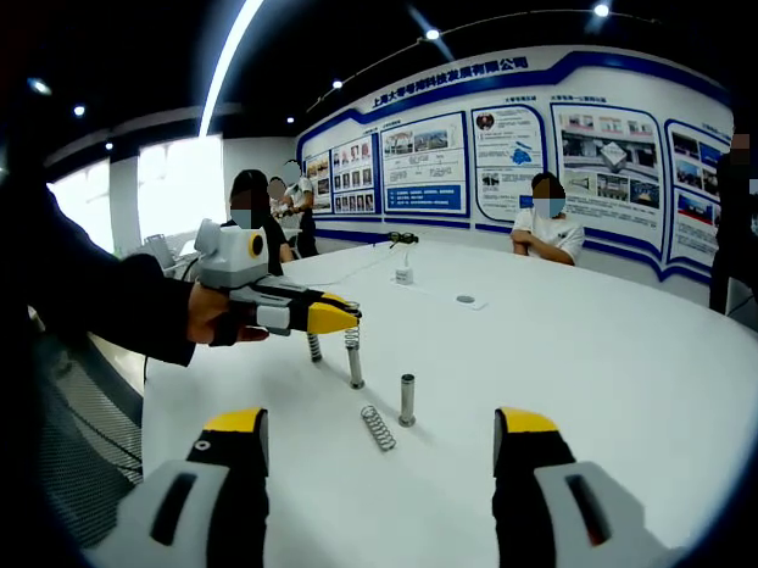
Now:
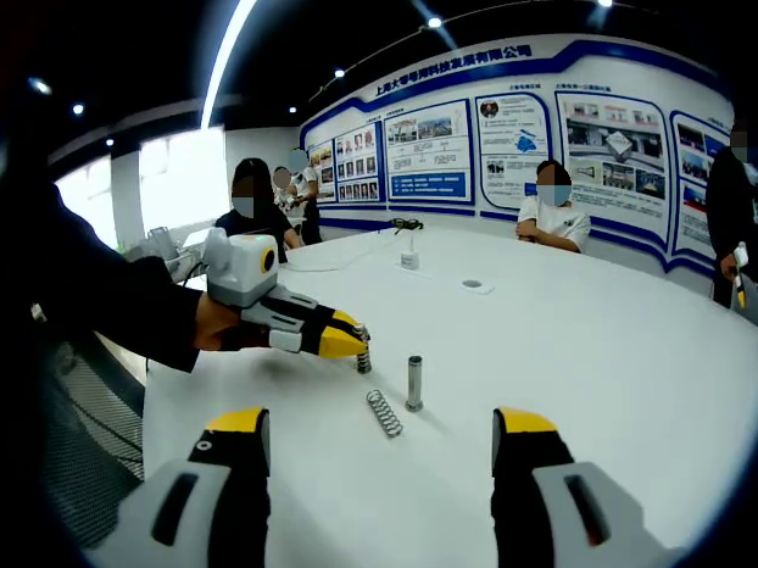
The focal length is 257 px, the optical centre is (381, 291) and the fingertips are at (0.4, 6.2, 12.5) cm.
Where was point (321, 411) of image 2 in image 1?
[316, 424]
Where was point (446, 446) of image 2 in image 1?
[439, 459]
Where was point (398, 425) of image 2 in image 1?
[391, 439]
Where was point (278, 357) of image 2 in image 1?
[274, 371]
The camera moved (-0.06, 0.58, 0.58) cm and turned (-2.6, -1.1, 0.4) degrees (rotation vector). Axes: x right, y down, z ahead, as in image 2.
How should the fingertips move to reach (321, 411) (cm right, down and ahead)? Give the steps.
Same point in image 1: (316, 424)
Lens distortion: too large to triangulate
Depth ≈ 22.3 cm
Right of the camera ≈ -5.8 cm
Down from the camera ≈ 11.5 cm
From the fingertips = (right, down, depth) − fingertips = (-5.8, 11.5, 22.3) − (0.4, 6.2, 12.5) = (-6.2, 5.3, 9.8) cm
If I closed now, would that point be between the fingertips? no
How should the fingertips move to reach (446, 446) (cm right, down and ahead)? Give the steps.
Same point in image 1: (439, 459)
Lens distortion: too large to triangulate
Depth ≈ 17.7 cm
Right of the camera ≈ 5.3 cm
Down from the camera ≈ 12.6 cm
From the fingertips = (right, down, depth) − fingertips = (5.3, 12.6, 17.7) − (0.4, 6.2, 12.5) = (4.9, 6.4, 5.2) cm
If I closed now, would that point be between the fingertips? no
